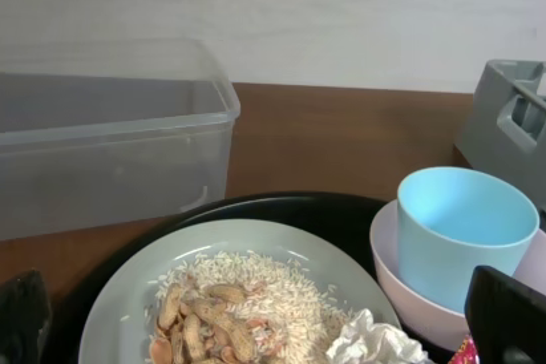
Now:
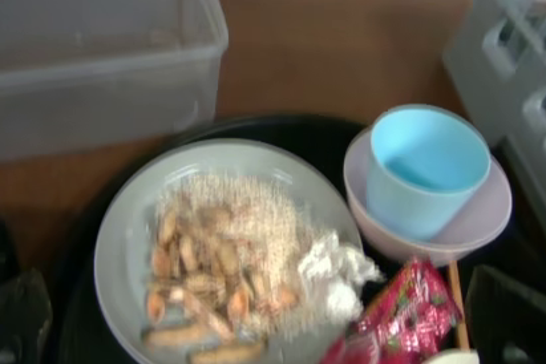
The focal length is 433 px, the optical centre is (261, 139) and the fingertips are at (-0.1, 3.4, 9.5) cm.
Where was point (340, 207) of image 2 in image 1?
[371, 287]
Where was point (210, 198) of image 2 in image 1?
[220, 277]
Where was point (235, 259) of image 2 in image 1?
[251, 341]
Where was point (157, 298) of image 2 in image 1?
out of view
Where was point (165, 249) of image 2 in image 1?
[166, 333]
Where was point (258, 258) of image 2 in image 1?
[277, 341]
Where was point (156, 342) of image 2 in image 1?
out of view
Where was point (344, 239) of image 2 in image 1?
[380, 320]
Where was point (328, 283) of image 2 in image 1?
out of view
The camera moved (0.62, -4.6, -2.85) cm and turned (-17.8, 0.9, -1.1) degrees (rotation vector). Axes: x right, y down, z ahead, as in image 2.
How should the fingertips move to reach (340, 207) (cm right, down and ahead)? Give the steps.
Same point in image 1: (371, 287)
Lens distortion: small
With the camera's turn undone = (371, 287) rotated by (17.8, -0.9, 1.1) degrees = (357, 149)
Parallax in y = 149 − 207 = -58 px
Pixels from centre = 149 − 139 = 10 px
Depth = (focal length × move down − pixels from centre × move ahead) ÷ parallax = (433 × (-4.6) − 10 × (-2.85)) ÷ (-58) = (-1991.8 − (-28.5)) ÷ (-58) = -1963.3 ÷ (-58) = 33.9 cm
Right of the camera = (x − centre x) × depth ÷ focal length = (340 − 261) × 33.9 ÷ 433 = 6.2 cm
Down from the camera = (y − centre y) × depth ÷ focal length = (207 − 139) × 33.9 ÷ 433 = 5.3 cm
Offset = (right, down, depth) − fingertips = (6.2, 5.3, 33.9) − (-0.1, 3.4, 9.5) = (6.3, 1.9, 24.4) cm
Between the fingers? no
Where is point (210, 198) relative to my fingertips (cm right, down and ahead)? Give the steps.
Same point in image 1: (220, 277)
Lens distortion: small
With the camera's turn undone = (220, 277) rotated by (17.8, -0.9, 1.1) degrees = (214, 137)
Parallax in y = 137 − 198 = -61 px
Pixels from centre = 137 − 139 = -2 px
Depth = (focal length × move down − pixels from centre × move ahead) ÷ parallax = (433 × (-4.6) − (-2) × (-2.85)) ÷ (-61) = (-1991.8 − 5.7) ÷ (-61) = -1997.5 ÷ (-61) = 32.7 cm
Right of the camera = (x − centre x) × depth ÷ focal length = (210 − 261) × 32.7 ÷ 433 = -3.9 cm
Down from the camera = (y − centre y) × depth ÷ focal length = (198 − 139) × 32.7 ÷ 433 = 4.5 cm
Offset = (right, down, depth) − fingertips = (-3.9, 4.5, 32.7) − (-0.1, 3.4, 9.5) = (-3.8, 1.1, 23.2) cm
Between the fingers? no
